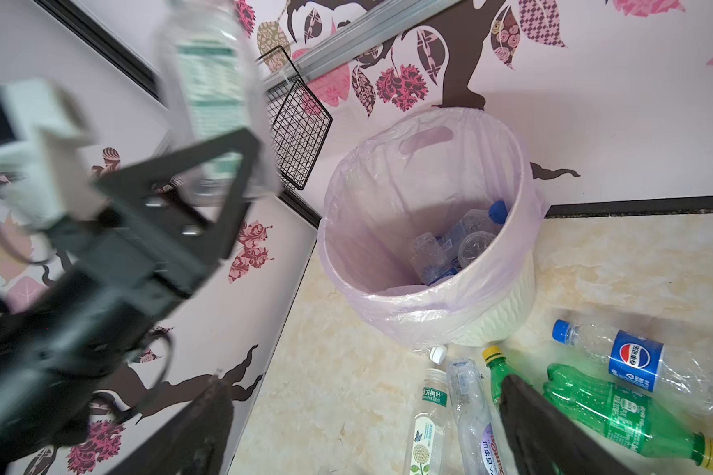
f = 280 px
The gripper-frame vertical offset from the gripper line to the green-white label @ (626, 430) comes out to 24.0 centimeters down.
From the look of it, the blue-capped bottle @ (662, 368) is 32.0 centimeters from the camera.
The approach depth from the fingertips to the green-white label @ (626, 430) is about 12.2 centimeters.
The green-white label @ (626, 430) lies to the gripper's right.
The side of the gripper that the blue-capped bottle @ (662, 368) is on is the right.
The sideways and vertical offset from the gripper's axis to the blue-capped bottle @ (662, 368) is 34.8 centimeters right and 18.7 centimeters down.
